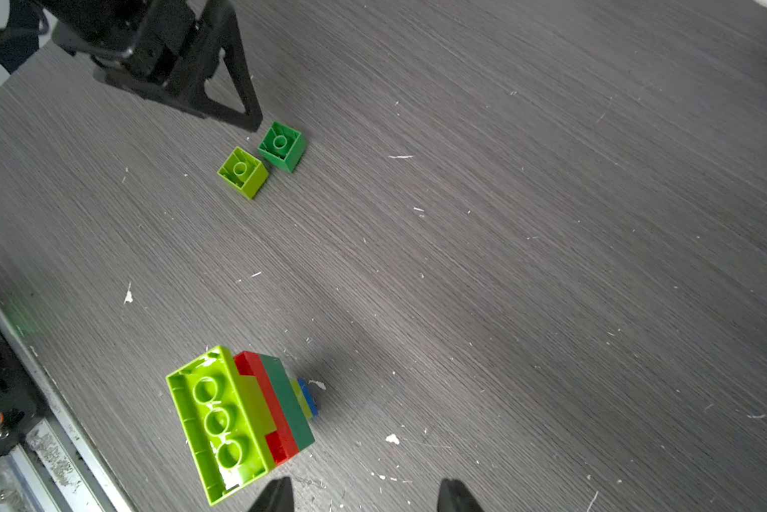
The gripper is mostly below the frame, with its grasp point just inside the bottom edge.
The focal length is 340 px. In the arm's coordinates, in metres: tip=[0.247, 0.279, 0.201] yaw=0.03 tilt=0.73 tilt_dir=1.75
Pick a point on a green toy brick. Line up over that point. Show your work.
Green toy brick: pixel (283, 144)
Spot straight below the gripper: (402, 434)
Error right in the image ≈ -0.107 m
Error up in the image ≈ 0.239 m
Image right, in the arm's axes = (cos(yaw), sin(yaw)) = (cos(0.03), sin(0.03)) = (1.000, 0.030)
Image up, in the arm's axes = (-sin(yaw), cos(yaw)) = (-0.030, 1.000)
Move = error right * image right + error up * image up = -0.107 * (1.000, 0.030) + 0.239 * (-0.030, 1.000) = (-0.114, 0.236) m
Target = tip + move = (0.247, 0.279) + (-0.114, 0.236) = (0.133, 0.515) m
Length of the move = sqrt((-0.114)^2 + 0.236^2) = 0.262 m
Already lined up (within 0.02 m)? 0.262 >= 0.02, so no
